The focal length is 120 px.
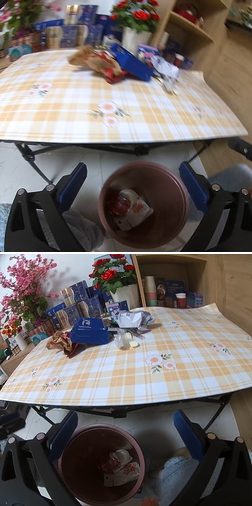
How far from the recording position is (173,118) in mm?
263

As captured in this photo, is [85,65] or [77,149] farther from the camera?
[77,149]

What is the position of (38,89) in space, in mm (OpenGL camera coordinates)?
(-212, 90, -221)

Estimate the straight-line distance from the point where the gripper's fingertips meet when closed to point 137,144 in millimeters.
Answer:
67

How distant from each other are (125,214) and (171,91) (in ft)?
1.66

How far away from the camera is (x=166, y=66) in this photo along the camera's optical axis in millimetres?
367

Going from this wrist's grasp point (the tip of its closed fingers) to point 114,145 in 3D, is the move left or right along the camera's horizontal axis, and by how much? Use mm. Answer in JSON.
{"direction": "left", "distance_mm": 24}

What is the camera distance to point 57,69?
1.000 ft

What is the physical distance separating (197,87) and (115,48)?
455mm

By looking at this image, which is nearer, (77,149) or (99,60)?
(99,60)

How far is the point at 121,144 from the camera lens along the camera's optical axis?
185 millimetres

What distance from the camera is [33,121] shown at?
0.16 metres

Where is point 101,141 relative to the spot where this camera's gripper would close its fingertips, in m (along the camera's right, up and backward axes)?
(-0.043, 0.015, -0.046)

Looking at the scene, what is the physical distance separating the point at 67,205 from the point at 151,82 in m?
0.38

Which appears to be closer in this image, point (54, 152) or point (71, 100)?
point (71, 100)

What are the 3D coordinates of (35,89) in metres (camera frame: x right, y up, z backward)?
(-0.219, 0.088, -0.218)

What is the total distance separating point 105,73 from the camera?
0.28 meters

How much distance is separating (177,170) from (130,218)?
49.0cm

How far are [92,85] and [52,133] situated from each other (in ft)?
0.52

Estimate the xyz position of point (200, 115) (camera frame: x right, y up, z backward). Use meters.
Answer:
(0.227, 0.034, -0.315)

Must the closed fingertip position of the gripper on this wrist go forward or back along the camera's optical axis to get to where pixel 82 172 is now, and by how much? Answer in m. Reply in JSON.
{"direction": "back", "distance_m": 0.032}

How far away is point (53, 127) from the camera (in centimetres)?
16.8

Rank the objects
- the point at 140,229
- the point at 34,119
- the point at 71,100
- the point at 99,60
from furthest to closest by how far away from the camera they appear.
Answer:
the point at 140,229 → the point at 99,60 → the point at 71,100 → the point at 34,119

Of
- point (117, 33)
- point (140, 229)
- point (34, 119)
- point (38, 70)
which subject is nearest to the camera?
point (34, 119)

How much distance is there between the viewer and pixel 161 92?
1.101 feet

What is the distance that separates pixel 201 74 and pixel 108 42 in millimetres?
749

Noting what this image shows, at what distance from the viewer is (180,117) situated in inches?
10.71
